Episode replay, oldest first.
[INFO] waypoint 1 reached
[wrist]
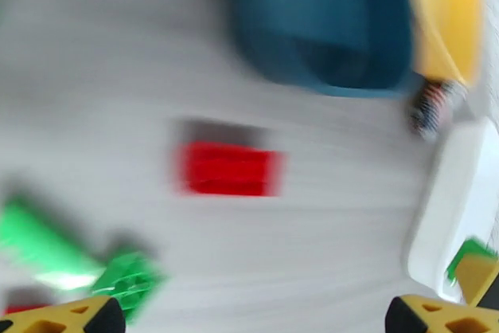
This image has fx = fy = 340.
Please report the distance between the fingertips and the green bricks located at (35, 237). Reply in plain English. I estimate 127 mm.
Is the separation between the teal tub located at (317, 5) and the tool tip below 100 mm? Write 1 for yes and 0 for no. 0
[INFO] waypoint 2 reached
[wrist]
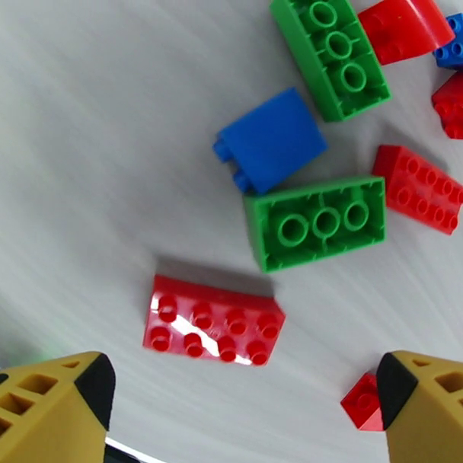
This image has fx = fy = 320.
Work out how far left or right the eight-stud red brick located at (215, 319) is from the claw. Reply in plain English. About 11 mm to the left, I think.
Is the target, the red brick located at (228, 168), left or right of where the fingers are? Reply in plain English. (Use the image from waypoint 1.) Left, I think.
